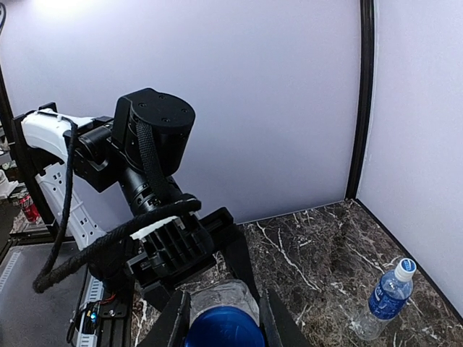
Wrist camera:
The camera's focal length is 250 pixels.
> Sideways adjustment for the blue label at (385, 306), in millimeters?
My estimate is 257 mm to the right.
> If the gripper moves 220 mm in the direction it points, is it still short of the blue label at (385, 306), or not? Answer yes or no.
No
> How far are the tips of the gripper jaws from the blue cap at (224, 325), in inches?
0.6 in from the fingertips.
